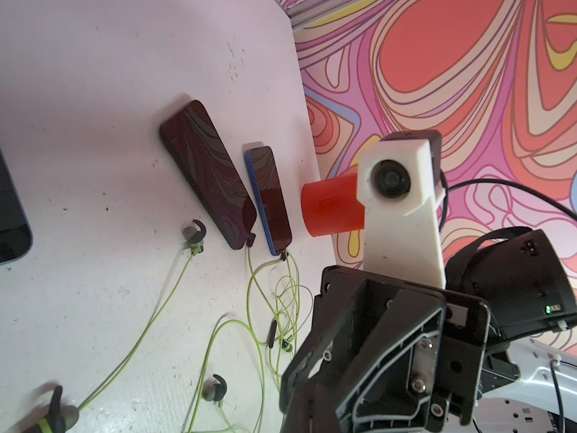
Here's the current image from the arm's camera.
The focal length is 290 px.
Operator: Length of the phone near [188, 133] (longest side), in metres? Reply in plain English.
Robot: The estimated length of the phone near [188, 133] is 0.14 metres.
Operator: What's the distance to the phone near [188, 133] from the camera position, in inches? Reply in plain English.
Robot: Looking through the camera, the phone near [188, 133] is about 11 inches away.
